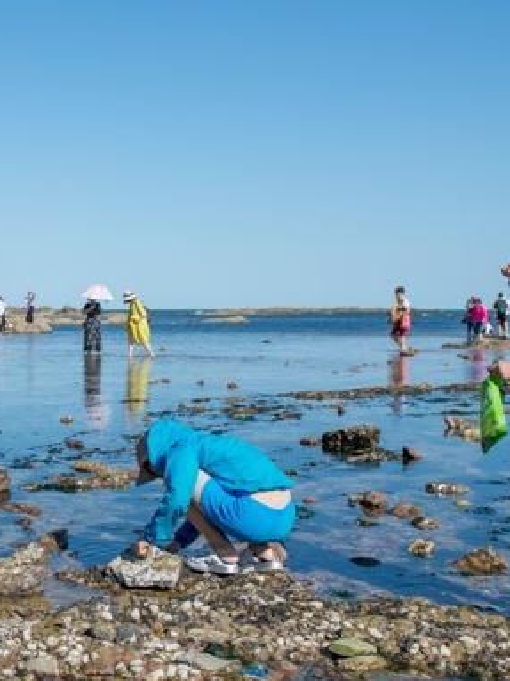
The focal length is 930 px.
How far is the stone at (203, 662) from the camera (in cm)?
486.3
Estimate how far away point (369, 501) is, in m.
8.828
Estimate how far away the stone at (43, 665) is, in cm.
480.1
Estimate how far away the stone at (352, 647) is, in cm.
505.5
